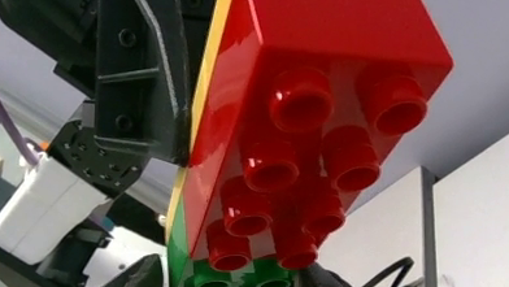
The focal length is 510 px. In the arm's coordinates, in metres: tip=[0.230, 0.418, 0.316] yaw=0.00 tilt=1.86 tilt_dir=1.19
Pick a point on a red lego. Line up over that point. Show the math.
Red lego: at (331, 65)
Spot straight below the gripper: below the picture
Gap right in the picture ≈ 0.062 m
Gap up in the picture ≈ -0.053 m, ignoring height (the point only appears above the landing spot because of the viewpoint)
Picture right, in the arm's axes = (cos(yaw), sin(yaw)) = (cos(0.00), sin(0.00)) = (1.000, 0.000)
Picture up, in the arm's axes = (-sin(yaw), cos(yaw)) = (0.000, 1.000)
Move = gap right * picture right + gap up * picture up = 0.062 * (1.000, 0.000) + (-0.053) * (0.000, 1.000) = (0.062, -0.053) m
Target = tip + move = (0.230, 0.418) + (0.062, -0.053) = (0.292, 0.365) m
Distance to move = sqrt(0.062^2 + (-0.053)^2) = 0.082 m
Lined up before moving (within 0.02 m)? 0.082 >= 0.02, so no
